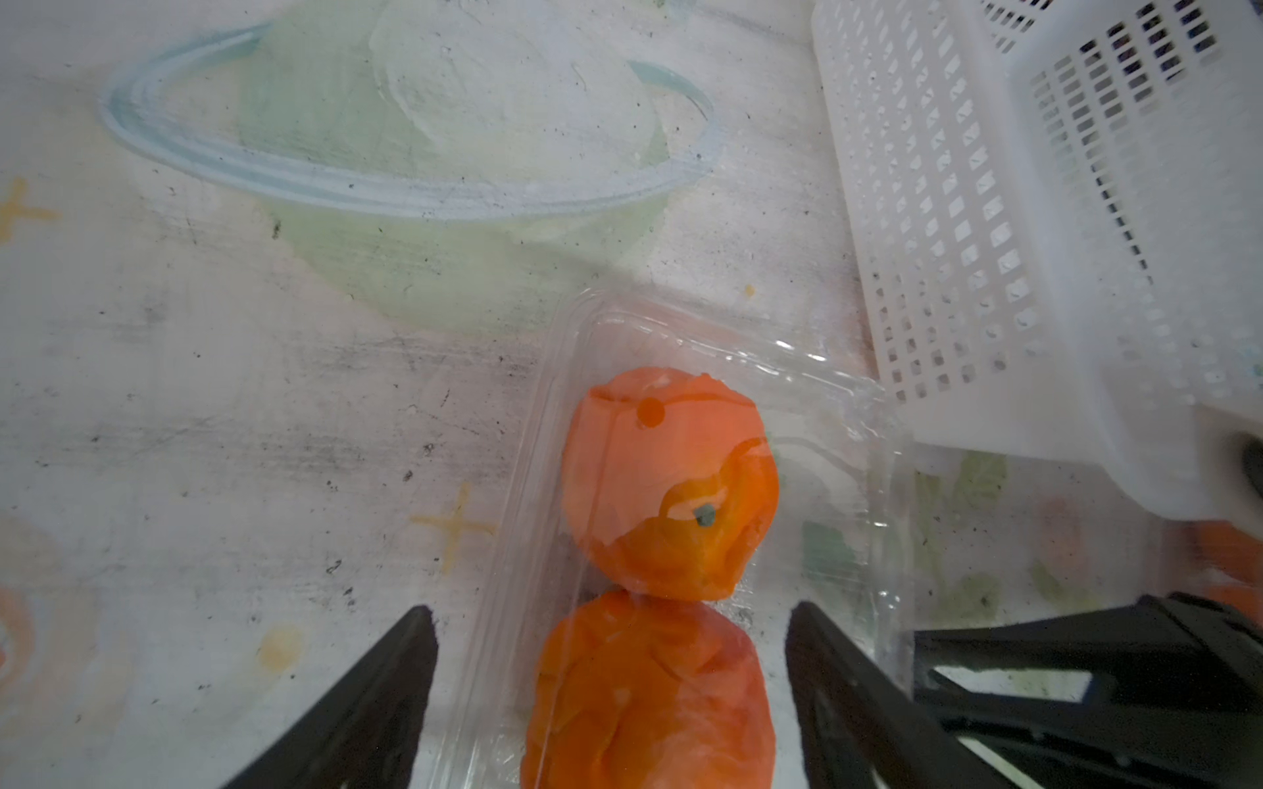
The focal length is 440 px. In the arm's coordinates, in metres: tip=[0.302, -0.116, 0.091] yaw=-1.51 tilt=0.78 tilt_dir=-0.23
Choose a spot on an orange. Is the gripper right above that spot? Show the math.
Orange: pixel (651, 697)
Spot straight below the gripper: (560, 580)
Error right in the picture ≈ 0.018 m
Error up in the picture ≈ -0.023 m
Picture right, in the arm's axes = (cos(yaw), sin(yaw)) = (cos(-1.51), sin(-1.51)) = (0.061, -0.998)
Picture up, in the arm's axes = (-sin(yaw), cos(yaw)) = (0.998, 0.061)
Move = error right × picture right + error up × picture up = 0.018 × (0.061, -0.998) + (-0.023) × (0.998, 0.061) = (-0.022, -0.019) m
Target = tip + move = (0.302, -0.116) + (-0.022, -0.019) = (0.280, -0.135) m
Length of the move = √((-0.022)² + (-0.019)²) = 0.029 m
Lined up (within 0.02 m)? 0.029 ≥ 0.02, so no
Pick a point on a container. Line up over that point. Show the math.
Container: pixel (835, 554)
Spot straight below the gripper: (560, 580)
Error right in the picture ≈ 0.130 m
Error up in the picture ≈ 0.005 m
Picture right, in the arm's axes = (cos(yaw), sin(yaw)) = (cos(-1.51), sin(-1.51)) = (0.061, -0.998)
Picture up, in the arm's axes = (-sin(yaw), cos(yaw)) = (0.998, 0.061)
Move = error right × picture right + error up × picture up = 0.130 × (0.061, -0.998) + 0.005 × (0.998, 0.061) = (0.013, -0.129) m
Target = tip + move = (0.302, -0.116) + (0.013, -0.129) = (0.315, -0.245) m
Length of the move = √(0.013² + (-0.129)²) = 0.130 m
Lined up before the move (within 0.02 m)? 0.130 ≥ 0.02, so no
